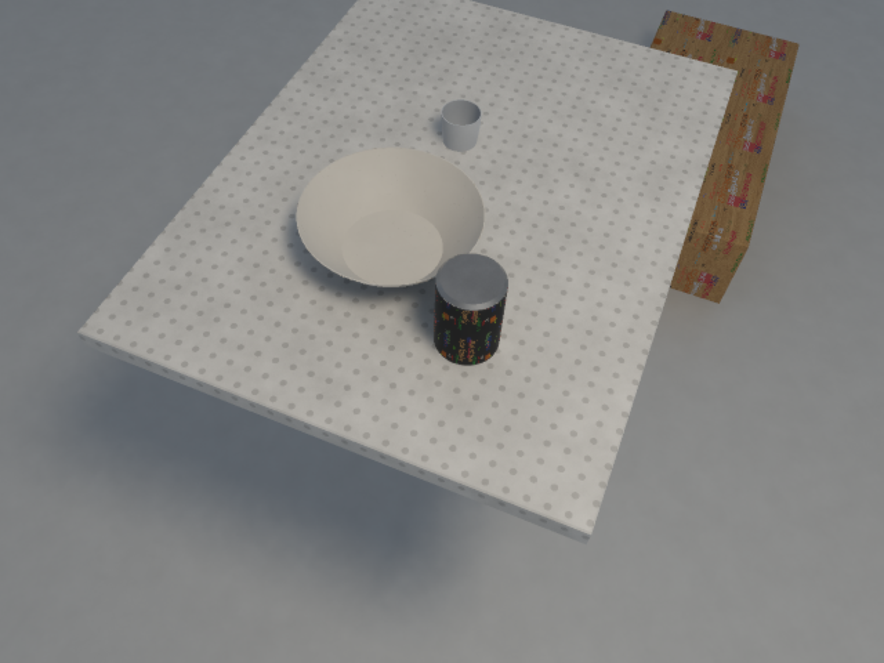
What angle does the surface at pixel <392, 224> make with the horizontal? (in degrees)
0
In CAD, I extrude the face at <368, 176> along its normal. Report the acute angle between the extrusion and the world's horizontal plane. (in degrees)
37
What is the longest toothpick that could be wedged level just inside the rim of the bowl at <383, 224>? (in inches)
8.5
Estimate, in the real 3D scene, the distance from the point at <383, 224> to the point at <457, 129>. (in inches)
6.6
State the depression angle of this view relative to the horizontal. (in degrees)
55
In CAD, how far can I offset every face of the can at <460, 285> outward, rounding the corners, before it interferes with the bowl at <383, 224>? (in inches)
0.6
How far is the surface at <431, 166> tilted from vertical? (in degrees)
35
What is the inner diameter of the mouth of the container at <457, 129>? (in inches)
2.0
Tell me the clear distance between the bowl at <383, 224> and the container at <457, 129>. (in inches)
3.2
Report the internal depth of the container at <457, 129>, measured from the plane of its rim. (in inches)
1.7
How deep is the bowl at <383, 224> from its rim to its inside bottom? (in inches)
2.4
